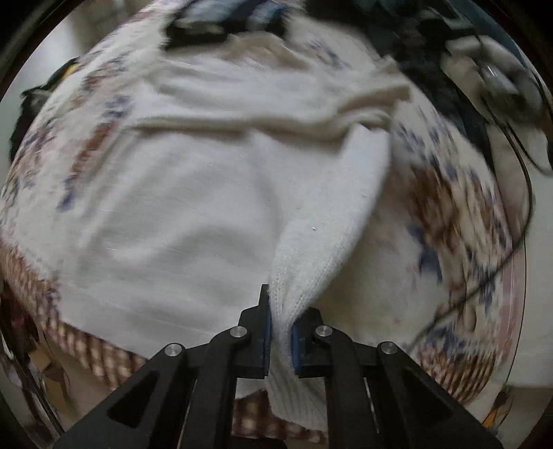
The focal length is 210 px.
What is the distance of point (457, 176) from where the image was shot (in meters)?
0.200

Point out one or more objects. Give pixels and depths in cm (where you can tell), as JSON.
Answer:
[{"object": "floral blanket", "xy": [460, 214], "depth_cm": 18.4}, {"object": "black cable", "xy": [531, 198]}, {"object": "checked cloth", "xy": [96, 356]}, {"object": "white knit garment", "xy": [194, 193]}]
